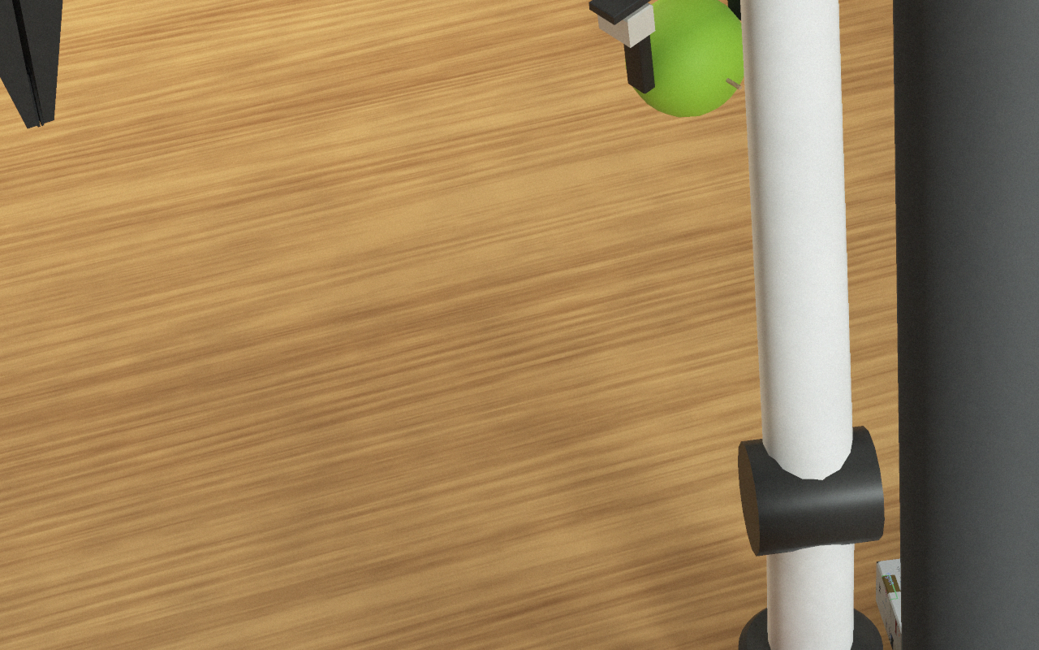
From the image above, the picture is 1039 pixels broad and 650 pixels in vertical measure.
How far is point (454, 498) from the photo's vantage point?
4.556 feet

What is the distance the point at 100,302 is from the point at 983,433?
0.87 m

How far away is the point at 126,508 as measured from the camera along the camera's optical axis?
4.602 feet

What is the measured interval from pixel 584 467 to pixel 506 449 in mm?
49

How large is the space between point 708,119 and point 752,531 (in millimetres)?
595

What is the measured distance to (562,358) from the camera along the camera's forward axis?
4.892 feet

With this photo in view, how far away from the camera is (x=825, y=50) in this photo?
105.2cm

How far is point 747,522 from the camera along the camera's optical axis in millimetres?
1181

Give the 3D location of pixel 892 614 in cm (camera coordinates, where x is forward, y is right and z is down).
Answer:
(124.9, 19.0, 14.8)

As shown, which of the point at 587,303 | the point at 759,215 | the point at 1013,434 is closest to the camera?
the point at 1013,434

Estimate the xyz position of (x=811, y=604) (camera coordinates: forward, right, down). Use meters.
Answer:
(1.181, 0.141, 0.135)

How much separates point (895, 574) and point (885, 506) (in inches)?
3.68

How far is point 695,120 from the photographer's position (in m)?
1.71

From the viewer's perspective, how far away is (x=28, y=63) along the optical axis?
39.39 inches

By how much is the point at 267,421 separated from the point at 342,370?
0.06 metres

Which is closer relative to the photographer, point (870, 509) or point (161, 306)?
point (870, 509)

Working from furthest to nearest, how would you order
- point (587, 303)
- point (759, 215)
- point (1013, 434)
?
point (587, 303) → point (759, 215) → point (1013, 434)

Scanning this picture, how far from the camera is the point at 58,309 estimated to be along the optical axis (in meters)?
1.57

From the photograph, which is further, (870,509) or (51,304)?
(51,304)

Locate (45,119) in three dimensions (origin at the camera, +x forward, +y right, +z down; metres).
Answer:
(1.020, -0.198, -0.086)

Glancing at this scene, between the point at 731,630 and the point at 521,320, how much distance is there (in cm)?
31.3

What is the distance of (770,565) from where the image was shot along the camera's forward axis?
1184mm
